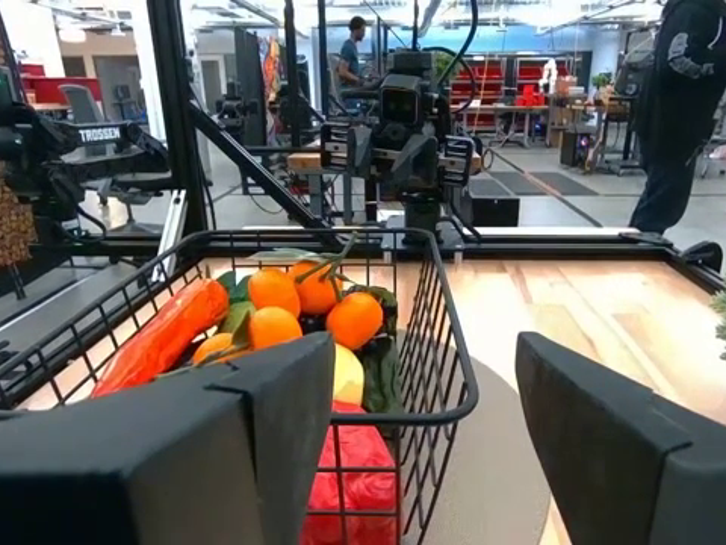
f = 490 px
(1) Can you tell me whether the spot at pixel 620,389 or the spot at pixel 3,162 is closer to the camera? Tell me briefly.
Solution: The spot at pixel 620,389 is closest.
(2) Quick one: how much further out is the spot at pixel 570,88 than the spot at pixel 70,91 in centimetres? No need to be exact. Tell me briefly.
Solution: Approximately 172 cm.
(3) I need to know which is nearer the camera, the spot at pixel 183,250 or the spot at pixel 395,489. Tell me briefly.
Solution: Pretty sure it's the spot at pixel 395,489.
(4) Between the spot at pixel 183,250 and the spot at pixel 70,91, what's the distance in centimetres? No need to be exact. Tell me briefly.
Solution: Just about 287 cm.
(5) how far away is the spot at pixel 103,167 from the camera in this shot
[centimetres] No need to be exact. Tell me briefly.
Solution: I'd estimate 88 cm.
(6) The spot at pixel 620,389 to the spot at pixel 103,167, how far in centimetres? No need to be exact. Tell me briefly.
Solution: It's about 97 cm.
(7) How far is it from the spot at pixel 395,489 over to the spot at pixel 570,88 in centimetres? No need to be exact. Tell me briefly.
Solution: The distance is about 527 cm.
